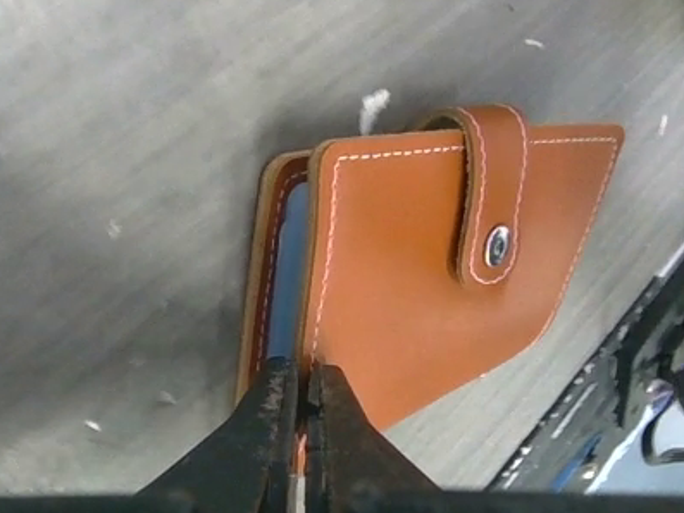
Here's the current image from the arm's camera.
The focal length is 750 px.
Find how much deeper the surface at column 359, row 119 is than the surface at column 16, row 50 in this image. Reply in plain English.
58 millimeters farther.
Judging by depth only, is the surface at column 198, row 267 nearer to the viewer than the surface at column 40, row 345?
No.
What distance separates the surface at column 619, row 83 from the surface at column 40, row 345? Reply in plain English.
That's roughly 204 millimeters.
